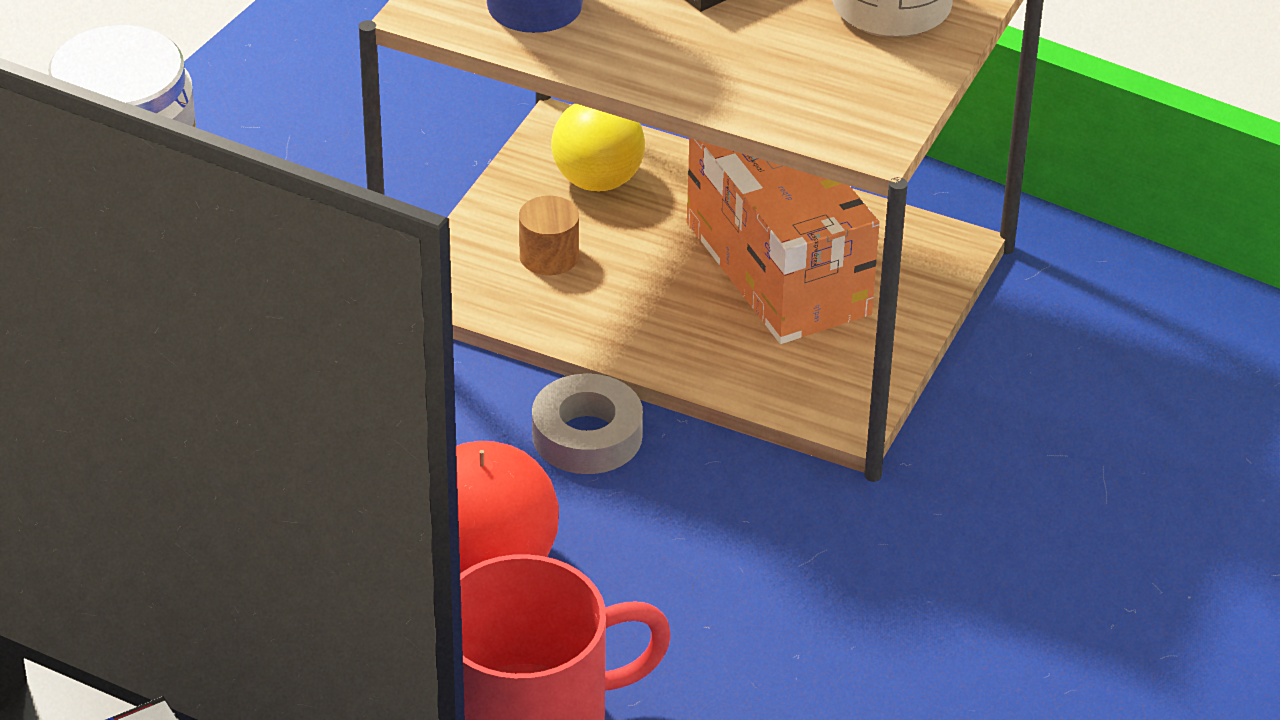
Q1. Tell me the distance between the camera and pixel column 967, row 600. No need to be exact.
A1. 1.8 m

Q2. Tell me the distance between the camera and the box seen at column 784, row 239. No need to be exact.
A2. 1.9 m

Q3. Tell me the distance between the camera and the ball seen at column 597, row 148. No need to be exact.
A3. 2.0 m

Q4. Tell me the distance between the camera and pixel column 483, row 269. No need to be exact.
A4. 2.0 m

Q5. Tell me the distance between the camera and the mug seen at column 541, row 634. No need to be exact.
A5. 1.7 m

